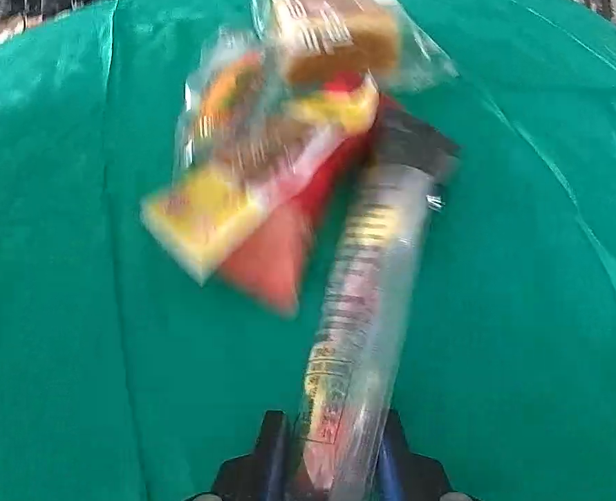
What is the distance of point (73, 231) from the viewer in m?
0.177

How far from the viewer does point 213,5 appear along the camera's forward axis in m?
0.353

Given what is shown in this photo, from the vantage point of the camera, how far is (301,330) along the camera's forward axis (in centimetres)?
14.7

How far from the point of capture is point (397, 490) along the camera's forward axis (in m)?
0.076

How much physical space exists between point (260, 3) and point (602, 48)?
0.405 metres

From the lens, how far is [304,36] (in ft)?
0.689

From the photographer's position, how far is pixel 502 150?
21.8cm

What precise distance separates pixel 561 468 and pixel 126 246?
190 mm

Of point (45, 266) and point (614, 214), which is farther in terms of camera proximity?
point (614, 214)

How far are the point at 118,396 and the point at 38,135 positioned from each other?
194 mm

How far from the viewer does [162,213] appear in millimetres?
166

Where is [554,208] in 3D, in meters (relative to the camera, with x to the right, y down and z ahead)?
(0.124, -0.025, 0.191)

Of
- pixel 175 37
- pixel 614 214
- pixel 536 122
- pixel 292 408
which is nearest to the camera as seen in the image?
pixel 292 408

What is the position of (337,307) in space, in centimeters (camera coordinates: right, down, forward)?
(0.8, 1.6, 11.6)

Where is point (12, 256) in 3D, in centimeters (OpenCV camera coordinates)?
(-14.1, -0.3, 16.9)

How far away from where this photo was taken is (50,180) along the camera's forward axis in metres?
0.199

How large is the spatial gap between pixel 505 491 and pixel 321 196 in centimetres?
12.2

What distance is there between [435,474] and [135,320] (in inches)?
4.61

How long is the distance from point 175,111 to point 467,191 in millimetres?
167

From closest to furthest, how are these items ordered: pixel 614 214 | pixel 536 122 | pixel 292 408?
pixel 292 408, pixel 614 214, pixel 536 122

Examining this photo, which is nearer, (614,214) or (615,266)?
(615,266)

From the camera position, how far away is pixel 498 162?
21.0 cm

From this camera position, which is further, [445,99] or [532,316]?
[445,99]
